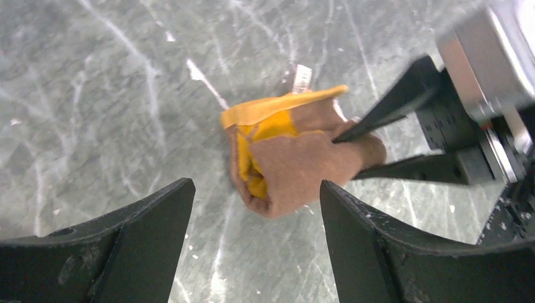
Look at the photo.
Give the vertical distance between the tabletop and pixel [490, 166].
Its height is 16.0 cm.
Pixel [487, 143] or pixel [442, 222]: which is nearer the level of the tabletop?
It's pixel [442, 222].
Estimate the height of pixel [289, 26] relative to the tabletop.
Its height is 0.0 cm.
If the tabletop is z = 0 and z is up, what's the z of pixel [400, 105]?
It's 11.7 cm up.
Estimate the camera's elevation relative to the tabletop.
It's 24.6 cm up.
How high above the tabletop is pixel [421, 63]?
It's 14.3 cm up.
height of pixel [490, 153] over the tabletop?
It's 16.2 cm up.
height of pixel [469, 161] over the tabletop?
It's 15.4 cm up.
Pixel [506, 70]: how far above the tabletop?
Its height is 19.5 cm.
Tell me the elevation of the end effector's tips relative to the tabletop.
The drop is 10.6 cm.
